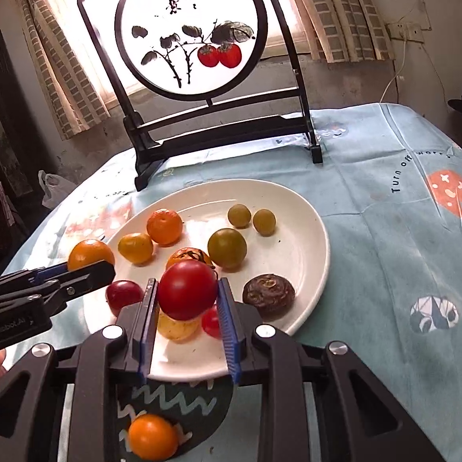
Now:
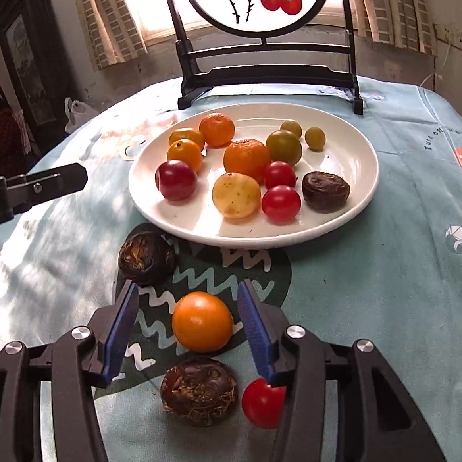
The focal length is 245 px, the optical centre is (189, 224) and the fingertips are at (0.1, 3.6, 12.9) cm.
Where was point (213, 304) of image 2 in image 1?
[158, 427]
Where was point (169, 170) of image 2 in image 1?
[117, 293]
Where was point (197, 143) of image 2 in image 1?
[145, 248]
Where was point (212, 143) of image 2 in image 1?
[161, 242]
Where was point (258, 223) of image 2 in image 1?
[202, 339]
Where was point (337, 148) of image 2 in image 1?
[286, 231]
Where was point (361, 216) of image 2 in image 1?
[312, 314]
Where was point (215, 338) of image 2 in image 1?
[164, 451]
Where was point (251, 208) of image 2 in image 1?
[191, 330]
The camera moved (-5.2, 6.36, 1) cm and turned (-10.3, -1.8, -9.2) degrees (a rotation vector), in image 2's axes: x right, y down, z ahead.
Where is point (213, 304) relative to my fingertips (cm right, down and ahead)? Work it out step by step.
Match in image 1: (158, 427)
Lens distortion: too large to triangulate
Depth by eye ≈ 13.3 cm
Right of the camera ≈ 1.3 cm
Down from the camera ≈ 4.5 cm
Offset = (right, down, depth) − fingertips = (1.3, 4.5, 13.3) − (0.1, 3.6, 12.9) = (1.2, 0.9, 0.4) cm
Is that point where the fingertips would close? yes
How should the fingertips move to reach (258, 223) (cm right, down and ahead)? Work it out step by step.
Match in image 1: (202, 339)
Lens distortion: too large to triangulate
Depth by eye ≈ 19.1 cm
Right of the camera = (x − centre x) × depth ÷ focal length = (258 − 189) × 19.1 ÷ 245 = 5.4 cm
Down from the camera = (y − centre y) × depth ÷ focal length = (223 − 224) × 19.1 ÷ 245 = -0.1 cm
Offset = (right, down, depth) − fingertips = (5.4, -0.1, 19.1) − (0.1, 3.6, 12.9) = (5.3, -3.7, 6.2) cm
Is that point where the fingertips would close? no
